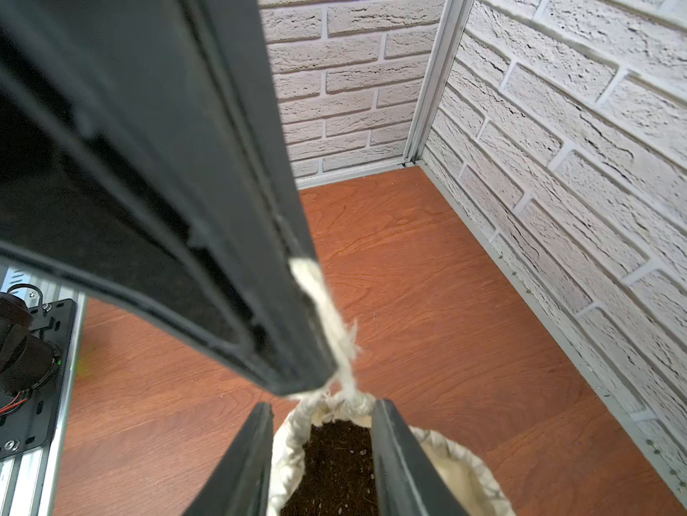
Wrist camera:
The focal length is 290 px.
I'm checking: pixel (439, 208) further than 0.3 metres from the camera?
Yes.
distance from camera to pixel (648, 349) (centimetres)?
About 40.9 centimetres from the camera.
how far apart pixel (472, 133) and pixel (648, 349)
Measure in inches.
Around 16.3 inches.
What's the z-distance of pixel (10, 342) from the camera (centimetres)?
Roughly 31.7 centimetres.
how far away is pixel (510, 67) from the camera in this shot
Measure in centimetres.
The depth is 49.0 centimetres.
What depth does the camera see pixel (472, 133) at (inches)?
It's roughly 23.2 inches from the lens.
